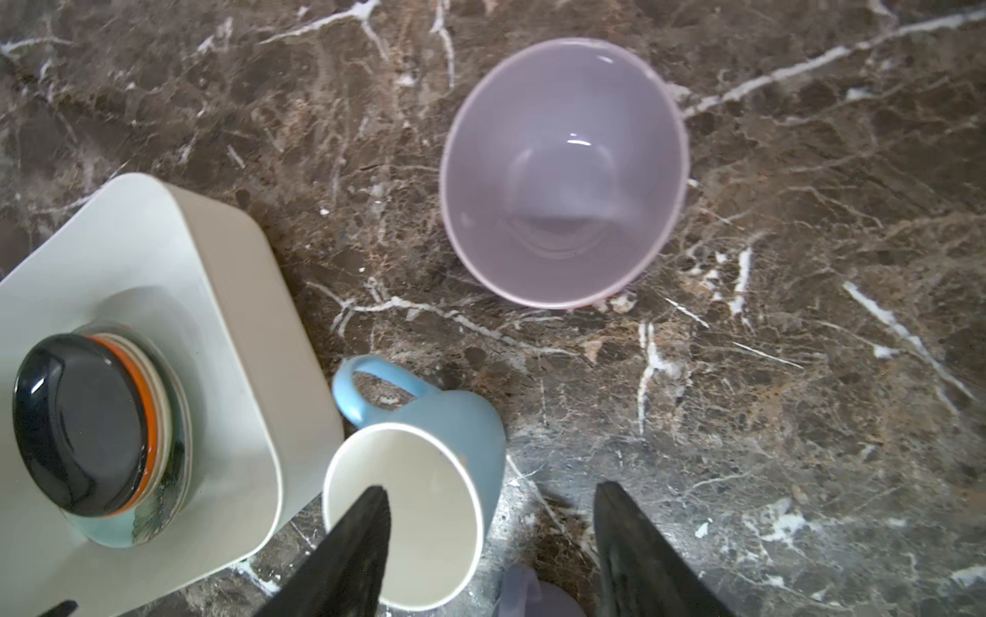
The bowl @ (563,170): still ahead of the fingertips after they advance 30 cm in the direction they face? No
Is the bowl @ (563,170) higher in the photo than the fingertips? Yes
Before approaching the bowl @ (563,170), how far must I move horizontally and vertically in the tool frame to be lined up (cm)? Right by 4.5 cm; up by 6.2 cm
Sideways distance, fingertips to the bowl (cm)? Right by 4.5 cm
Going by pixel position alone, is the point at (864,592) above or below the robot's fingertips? Below
